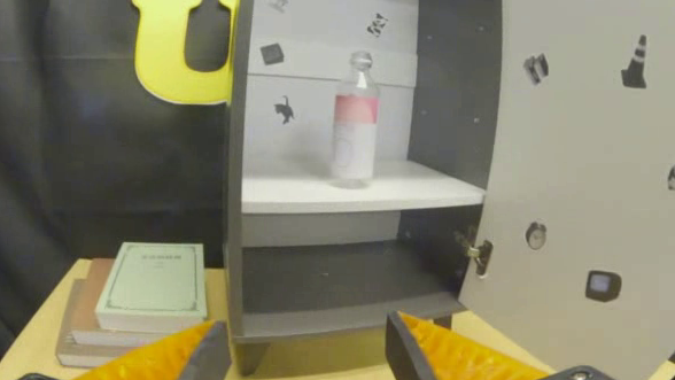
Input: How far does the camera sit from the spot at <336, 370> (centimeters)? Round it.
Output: approx. 57 cm
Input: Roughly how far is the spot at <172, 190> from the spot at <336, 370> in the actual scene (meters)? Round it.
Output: approx. 0.58 m
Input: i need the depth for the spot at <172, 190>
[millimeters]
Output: approx. 806 mm
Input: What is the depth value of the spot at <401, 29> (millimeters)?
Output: approx. 689 mm
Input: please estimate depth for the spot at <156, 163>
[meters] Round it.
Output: approx. 0.77 m
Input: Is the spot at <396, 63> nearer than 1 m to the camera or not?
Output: yes
